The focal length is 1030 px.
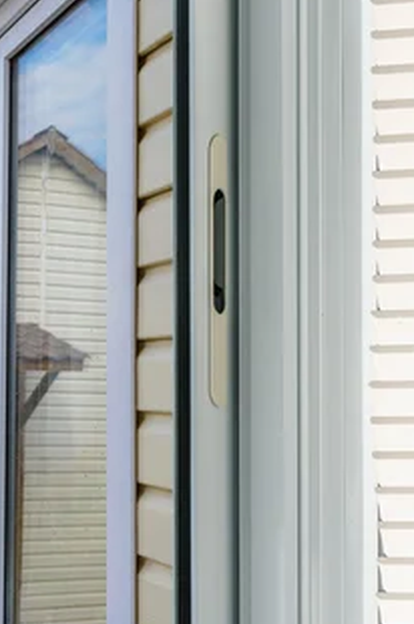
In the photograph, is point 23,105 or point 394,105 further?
point 23,105

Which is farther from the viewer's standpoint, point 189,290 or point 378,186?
point 378,186

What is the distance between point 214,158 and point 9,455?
145 cm

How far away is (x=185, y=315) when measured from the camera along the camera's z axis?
840 millimetres

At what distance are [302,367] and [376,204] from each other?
0.64 ft

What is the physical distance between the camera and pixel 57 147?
6.64 feet

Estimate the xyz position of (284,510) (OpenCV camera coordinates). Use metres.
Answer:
(0.07, 0.17, 0.87)

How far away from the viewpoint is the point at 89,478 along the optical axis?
180 cm

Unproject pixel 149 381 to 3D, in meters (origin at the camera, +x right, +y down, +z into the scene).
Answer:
(-0.08, 0.09, 1.38)

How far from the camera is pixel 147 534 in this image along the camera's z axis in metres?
1.36

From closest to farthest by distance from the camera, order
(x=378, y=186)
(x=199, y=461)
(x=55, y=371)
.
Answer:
(x=199, y=461) < (x=378, y=186) < (x=55, y=371)

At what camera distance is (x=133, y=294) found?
143cm

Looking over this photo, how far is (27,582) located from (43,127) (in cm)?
92

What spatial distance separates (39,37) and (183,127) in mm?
1362

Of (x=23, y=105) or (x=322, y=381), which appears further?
(x=23, y=105)

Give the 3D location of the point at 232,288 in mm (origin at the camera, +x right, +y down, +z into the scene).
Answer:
(21, -19, 873)

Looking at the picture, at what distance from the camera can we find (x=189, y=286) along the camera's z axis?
836 mm

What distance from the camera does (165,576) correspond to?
51.7 inches

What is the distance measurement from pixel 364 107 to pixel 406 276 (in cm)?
17

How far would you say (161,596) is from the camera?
131 cm

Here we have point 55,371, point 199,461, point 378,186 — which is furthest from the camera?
point 55,371

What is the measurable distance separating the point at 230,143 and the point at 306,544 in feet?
1.16

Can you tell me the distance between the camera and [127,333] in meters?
1.44
